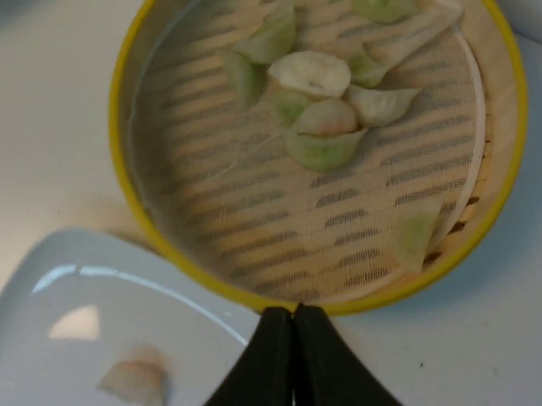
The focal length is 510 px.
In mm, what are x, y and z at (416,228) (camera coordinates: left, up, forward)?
(-94, -16, 329)

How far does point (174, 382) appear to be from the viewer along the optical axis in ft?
1.14

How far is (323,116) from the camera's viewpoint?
0.33 meters

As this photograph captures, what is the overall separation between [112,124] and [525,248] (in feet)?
0.96

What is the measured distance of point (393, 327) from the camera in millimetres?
355

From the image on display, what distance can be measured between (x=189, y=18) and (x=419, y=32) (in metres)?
0.16

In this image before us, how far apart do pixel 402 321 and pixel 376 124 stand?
13.8 cm

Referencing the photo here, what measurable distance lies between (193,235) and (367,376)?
267mm

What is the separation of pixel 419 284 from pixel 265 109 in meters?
0.16

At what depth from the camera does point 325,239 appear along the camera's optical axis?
341mm

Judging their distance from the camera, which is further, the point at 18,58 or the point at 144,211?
the point at 18,58

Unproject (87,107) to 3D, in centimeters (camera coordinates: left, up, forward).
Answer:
(14.0, 7.2, 39.3)

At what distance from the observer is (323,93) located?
0.34 meters

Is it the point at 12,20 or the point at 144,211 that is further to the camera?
the point at 12,20

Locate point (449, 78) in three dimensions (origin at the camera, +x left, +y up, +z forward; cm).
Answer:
(-12.6, 8.8, 36.2)

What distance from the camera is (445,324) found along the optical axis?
1.163 feet

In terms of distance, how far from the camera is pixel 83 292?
1.183ft

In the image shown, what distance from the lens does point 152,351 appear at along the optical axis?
351 millimetres

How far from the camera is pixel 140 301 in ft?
1.17

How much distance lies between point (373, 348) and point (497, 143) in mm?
160

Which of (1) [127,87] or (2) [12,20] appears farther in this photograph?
(2) [12,20]
